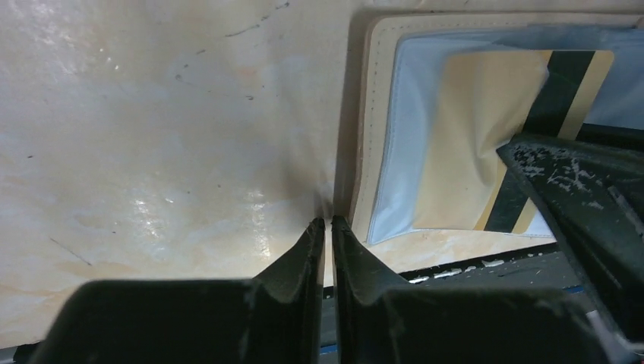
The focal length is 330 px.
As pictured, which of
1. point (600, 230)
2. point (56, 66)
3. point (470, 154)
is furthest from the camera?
point (470, 154)

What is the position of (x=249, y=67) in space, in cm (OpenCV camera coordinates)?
(-2.3, -3.5, 9.8)

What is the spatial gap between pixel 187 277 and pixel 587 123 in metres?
0.186

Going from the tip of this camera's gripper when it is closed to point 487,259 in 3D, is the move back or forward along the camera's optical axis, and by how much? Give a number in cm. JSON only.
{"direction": "forward", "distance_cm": 6.2}

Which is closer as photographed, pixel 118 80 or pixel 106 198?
pixel 118 80

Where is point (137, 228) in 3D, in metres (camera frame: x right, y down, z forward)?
(-0.074, 0.018, 0.128)

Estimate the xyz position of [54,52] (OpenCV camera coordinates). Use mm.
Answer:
(-71, -34, 84)

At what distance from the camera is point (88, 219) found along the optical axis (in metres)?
0.120

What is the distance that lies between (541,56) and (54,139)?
157 mm

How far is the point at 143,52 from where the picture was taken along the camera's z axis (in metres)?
0.089

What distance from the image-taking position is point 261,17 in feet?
0.297

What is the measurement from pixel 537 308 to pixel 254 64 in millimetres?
92

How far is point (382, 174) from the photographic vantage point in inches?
5.34

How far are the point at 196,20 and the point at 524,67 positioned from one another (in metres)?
0.104

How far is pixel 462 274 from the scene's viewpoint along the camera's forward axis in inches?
8.37

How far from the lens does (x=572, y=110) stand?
0.391ft

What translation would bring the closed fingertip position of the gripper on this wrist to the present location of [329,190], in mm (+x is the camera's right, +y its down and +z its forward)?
(1, -16, -10)

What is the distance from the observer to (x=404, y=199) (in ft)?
0.486

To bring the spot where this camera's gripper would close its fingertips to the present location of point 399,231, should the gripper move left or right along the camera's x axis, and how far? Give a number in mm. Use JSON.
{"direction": "right", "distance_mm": 35}

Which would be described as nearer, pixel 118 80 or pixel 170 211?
pixel 118 80

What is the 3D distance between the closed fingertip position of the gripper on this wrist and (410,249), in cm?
6.0

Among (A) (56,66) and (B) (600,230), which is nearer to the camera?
(A) (56,66)

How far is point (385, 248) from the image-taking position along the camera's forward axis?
6.94 inches

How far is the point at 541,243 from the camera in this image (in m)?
0.214

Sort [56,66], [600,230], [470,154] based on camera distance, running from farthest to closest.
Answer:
[470,154]
[600,230]
[56,66]

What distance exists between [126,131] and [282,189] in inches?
2.25
